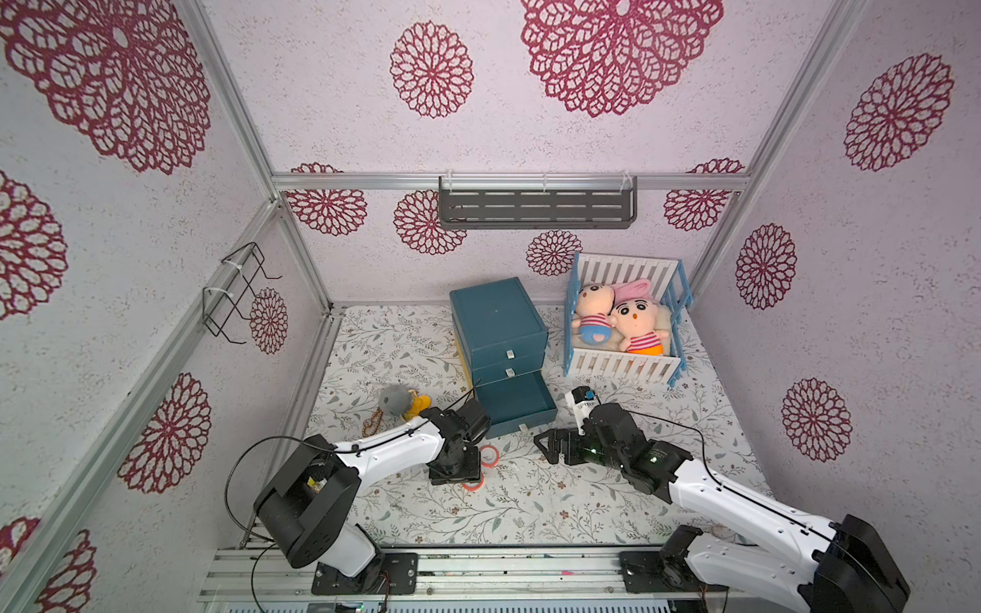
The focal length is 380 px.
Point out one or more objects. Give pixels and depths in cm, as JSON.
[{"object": "teal bottom drawer", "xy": [525, 393], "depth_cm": 102.2}, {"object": "teal drawer cabinet", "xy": [503, 334], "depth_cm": 86.9}, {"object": "grey plush keychain", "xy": [394, 400], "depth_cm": 92.9}, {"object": "white blue toy crib", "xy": [669, 281], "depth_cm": 110.3}, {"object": "plush doll striped shirt", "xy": [634, 319], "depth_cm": 100.7}, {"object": "plush doll blue outfit", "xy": [595, 303], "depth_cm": 104.7}]
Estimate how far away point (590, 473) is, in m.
0.89
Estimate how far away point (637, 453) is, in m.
0.63
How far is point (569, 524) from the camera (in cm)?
82.2
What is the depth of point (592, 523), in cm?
82.3
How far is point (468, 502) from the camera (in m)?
0.85
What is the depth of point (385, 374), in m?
1.07
